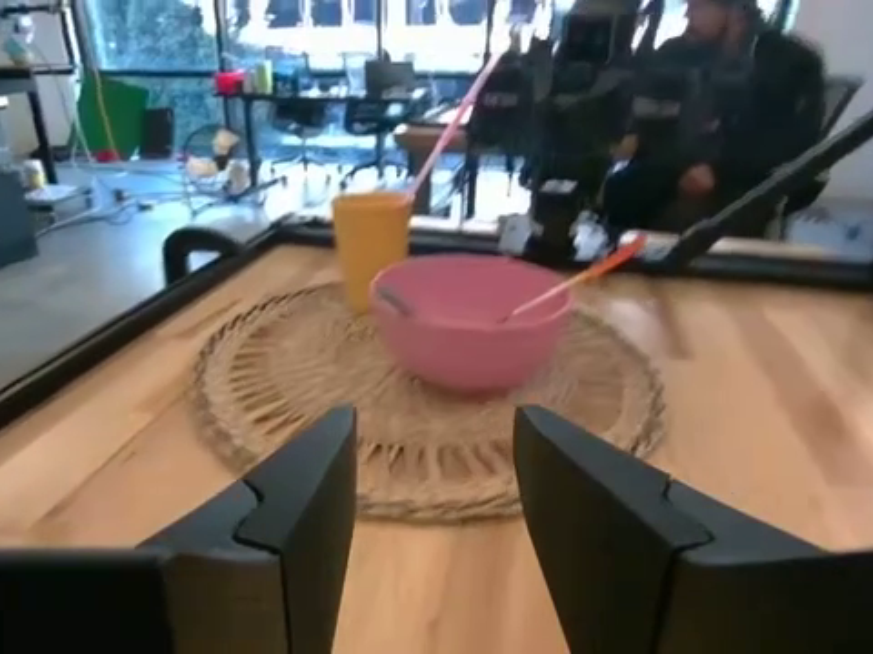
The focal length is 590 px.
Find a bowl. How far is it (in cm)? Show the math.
Location: (468, 353)
Endpoints: (377, 323), (566, 323)
Apparent size = 566 − 377 = 189 px
Actual size ≈ 13.2 cm
Depth = focal length × actual size ÷ apparent size = 590 × 13.2 ÷ 189 = 41.2 cm
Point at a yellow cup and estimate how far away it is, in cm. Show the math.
Location: (371, 215)
Endpoints: (337, 252), (408, 252)
Apparent size = 408 − 337 = 71 px
Actual size ≈ 6.8 cm
Depth = focal length × actual size ÷ apparent size = 590 × 6.8 ÷ 71 = 56.5 cm
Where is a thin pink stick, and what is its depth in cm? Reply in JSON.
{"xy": [488, 69], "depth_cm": 55.6}
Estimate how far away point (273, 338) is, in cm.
53.7
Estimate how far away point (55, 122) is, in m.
4.641
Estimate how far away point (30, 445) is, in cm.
39.8
